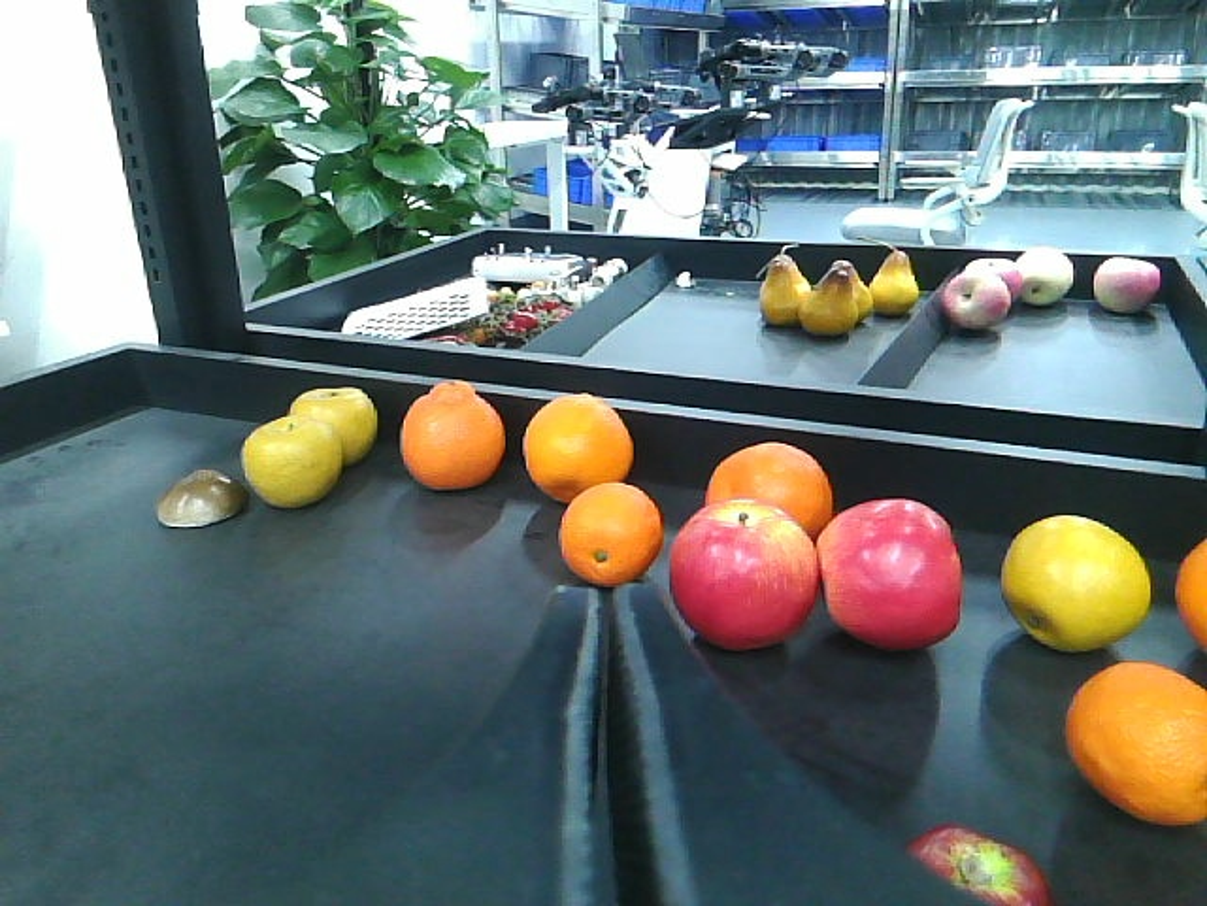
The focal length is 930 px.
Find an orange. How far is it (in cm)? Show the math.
Pixel: (1138, 716)
Endpoints: (1136, 661), (1136, 816)
Span in pixels = 816 - 661 = 155 px
Real span ≈ 7.3 cm
Distance from the camera = focal length × real span / span in pixels = 930 × 7.3 / 155 = 43.8 cm
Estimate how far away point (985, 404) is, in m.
0.82
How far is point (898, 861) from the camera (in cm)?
6.3
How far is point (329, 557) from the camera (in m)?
0.73
